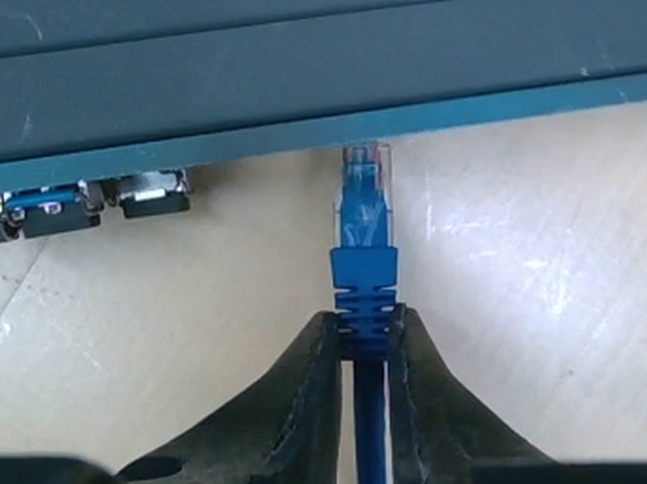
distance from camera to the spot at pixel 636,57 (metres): 0.124
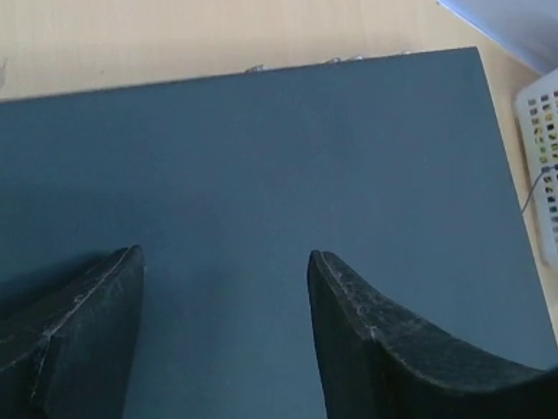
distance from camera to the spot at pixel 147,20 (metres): 0.230
